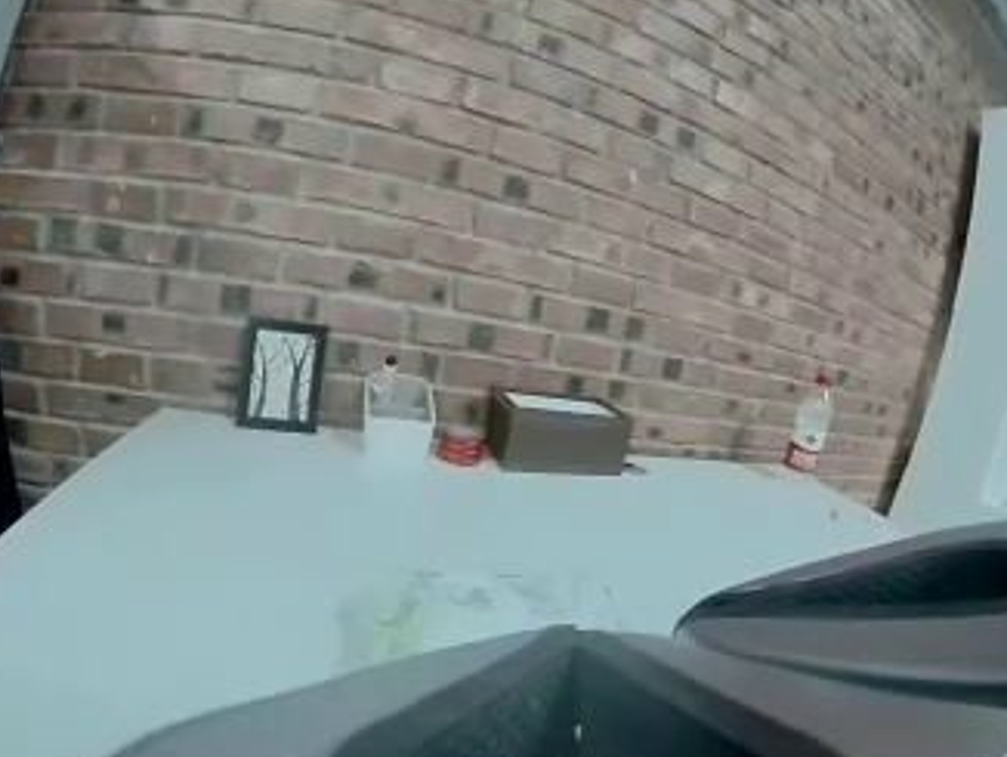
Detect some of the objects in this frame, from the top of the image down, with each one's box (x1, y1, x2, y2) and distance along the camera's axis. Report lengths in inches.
1. black picture frame: [235, 318, 331, 433], 23.4 in
2. white container: [361, 358, 436, 470], 25.8 in
3. clear plastic bottle: [785, 371, 834, 473], 32.9 in
4. brown box: [485, 389, 633, 476], 25.2 in
5. red can: [436, 426, 485, 467], 24.6 in

